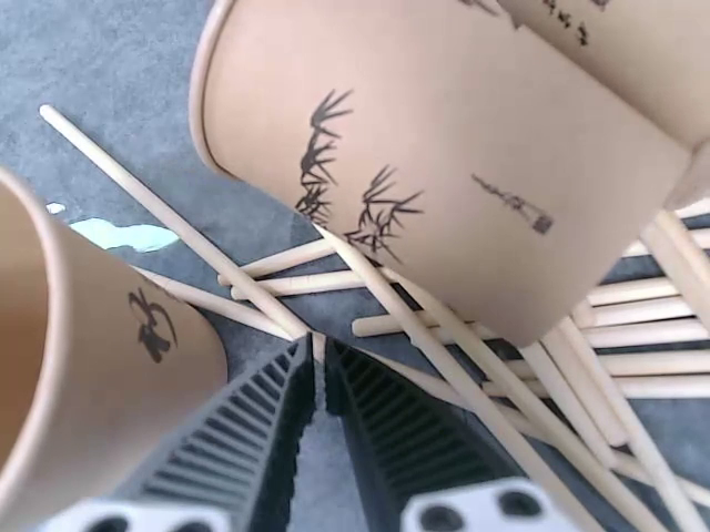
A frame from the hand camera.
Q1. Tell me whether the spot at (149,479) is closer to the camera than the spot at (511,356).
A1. Yes

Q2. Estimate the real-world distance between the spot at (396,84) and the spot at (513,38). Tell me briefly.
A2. The distance is about 22 millimetres.

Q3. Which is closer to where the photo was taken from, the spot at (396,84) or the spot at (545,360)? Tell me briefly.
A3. The spot at (396,84) is the nearer one.

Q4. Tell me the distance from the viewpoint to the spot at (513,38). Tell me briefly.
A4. Estimated at 92 millimetres.

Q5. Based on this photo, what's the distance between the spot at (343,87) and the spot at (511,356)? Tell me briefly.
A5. My estimate is 88 millimetres.

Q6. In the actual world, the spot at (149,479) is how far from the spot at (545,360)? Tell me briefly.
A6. I'd say 100 millimetres.

